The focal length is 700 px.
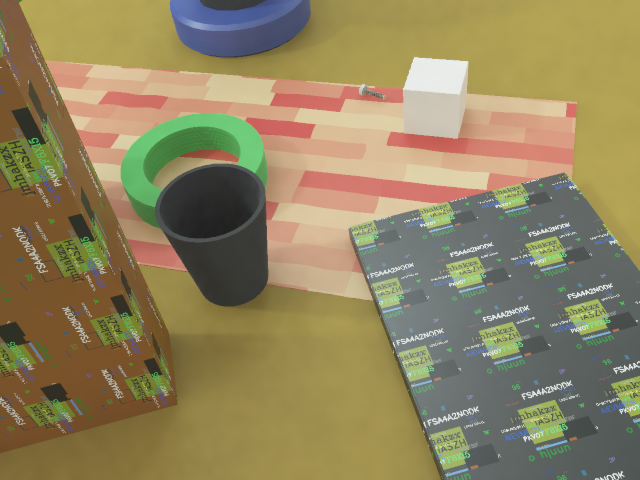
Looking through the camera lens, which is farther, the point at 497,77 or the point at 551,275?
the point at 497,77

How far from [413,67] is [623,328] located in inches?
10.19

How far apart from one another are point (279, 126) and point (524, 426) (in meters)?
0.325

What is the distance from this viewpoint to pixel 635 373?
39.2 centimetres

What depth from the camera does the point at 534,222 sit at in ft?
1.560

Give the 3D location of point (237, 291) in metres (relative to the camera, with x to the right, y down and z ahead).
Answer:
(-0.053, 0.033, 0.455)

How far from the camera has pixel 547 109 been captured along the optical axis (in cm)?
57.2

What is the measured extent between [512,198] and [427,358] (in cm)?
14.6

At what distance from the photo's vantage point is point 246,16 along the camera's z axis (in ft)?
2.145

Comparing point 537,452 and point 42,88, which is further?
point 537,452

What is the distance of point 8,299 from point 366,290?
224 mm

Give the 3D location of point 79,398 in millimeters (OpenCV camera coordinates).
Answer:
(-135, 89, 394)

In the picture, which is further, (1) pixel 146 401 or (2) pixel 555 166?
(2) pixel 555 166

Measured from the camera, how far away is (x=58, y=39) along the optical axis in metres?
0.731

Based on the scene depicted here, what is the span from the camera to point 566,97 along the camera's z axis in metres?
0.581

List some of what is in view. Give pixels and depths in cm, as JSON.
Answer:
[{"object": "block", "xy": [435, 97], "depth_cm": 53.5}]

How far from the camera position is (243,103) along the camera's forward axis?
0.620 meters

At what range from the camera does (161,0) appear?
764 millimetres
